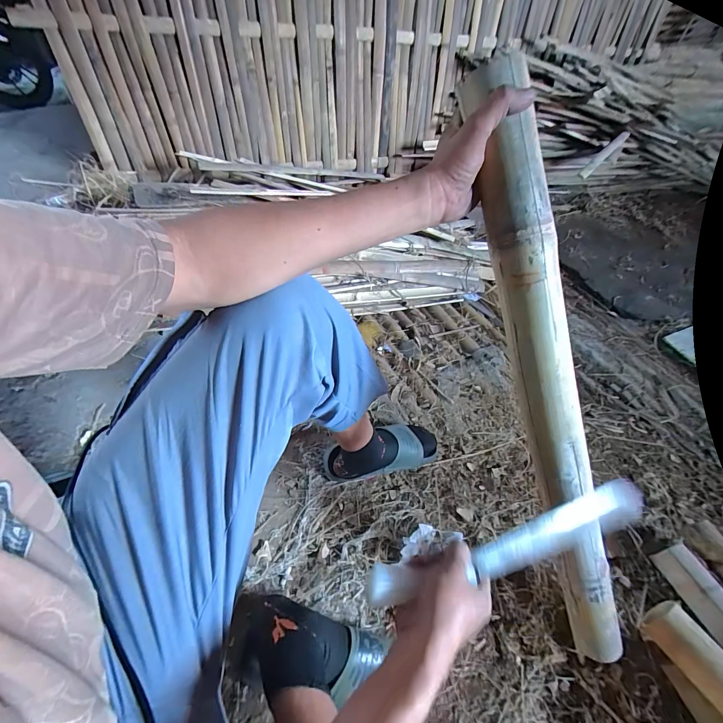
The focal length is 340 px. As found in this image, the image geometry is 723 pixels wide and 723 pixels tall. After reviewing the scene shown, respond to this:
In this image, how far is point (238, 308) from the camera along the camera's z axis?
1.191ft

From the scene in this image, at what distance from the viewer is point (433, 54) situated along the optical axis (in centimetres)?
169.8

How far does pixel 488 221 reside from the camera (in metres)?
0.39

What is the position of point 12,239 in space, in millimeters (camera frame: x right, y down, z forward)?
(-213, -74, 208)

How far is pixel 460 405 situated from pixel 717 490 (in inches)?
27.17

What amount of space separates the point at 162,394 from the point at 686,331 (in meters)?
1.73

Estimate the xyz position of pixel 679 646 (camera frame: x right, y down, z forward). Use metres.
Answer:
(0.503, 0.450, 0.540)

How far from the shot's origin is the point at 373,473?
818 mm

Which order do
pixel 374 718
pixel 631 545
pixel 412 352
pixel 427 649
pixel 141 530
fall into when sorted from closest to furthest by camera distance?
1. pixel 374 718
2. pixel 427 649
3. pixel 141 530
4. pixel 631 545
5. pixel 412 352

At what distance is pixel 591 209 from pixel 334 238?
2.21m

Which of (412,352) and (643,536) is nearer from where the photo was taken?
(643,536)

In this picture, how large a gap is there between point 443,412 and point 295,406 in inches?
25.09

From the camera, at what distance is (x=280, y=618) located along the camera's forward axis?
49.8cm

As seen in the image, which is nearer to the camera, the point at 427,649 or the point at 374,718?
the point at 374,718

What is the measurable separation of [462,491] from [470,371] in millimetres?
393

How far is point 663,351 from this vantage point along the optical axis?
1258 millimetres

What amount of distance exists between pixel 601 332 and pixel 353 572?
1.23 metres

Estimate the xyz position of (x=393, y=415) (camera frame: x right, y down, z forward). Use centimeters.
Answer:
(9.1, 15.0, 95.4)

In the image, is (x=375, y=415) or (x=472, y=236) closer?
(x=375, y=415)

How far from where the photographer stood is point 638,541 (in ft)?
2.50

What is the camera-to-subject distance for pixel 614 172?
2.08 metres

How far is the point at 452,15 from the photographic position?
1.38 meters

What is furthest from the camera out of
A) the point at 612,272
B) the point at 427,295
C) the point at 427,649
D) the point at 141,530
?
the point at 612,272
